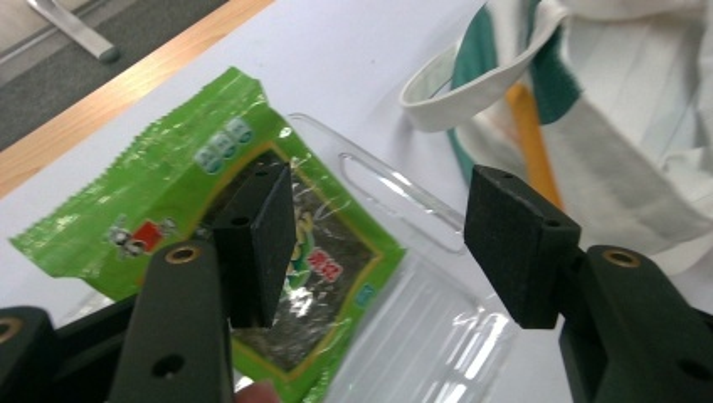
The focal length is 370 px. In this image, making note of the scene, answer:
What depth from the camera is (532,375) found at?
214mm

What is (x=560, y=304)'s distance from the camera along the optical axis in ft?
0.26

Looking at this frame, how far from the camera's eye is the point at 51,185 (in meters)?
0.27

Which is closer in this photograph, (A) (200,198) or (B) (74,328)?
(B) (74,328)

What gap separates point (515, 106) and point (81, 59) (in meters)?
1.47

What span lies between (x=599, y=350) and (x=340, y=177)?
0.721 feet

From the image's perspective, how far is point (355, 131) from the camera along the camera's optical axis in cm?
29.5

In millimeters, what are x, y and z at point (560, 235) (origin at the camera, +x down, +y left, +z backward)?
(7, -44, -78)

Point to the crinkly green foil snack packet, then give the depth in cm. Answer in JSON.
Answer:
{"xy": [174, 185], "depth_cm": 14.5}

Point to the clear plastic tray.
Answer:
[438,321]

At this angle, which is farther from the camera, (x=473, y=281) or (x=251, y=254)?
(x=473, y=281)

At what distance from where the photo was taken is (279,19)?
0.36 metres

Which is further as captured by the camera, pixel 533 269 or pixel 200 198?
pixel 200 198

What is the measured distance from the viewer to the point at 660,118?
0.30 m

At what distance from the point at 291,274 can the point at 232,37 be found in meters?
0.26

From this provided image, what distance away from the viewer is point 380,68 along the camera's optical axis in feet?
1.08

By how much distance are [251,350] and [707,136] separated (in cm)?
33.9

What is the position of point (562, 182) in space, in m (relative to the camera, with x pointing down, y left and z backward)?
(-0.010, -0.108, -0.190)

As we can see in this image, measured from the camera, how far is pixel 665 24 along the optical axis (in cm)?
34.4
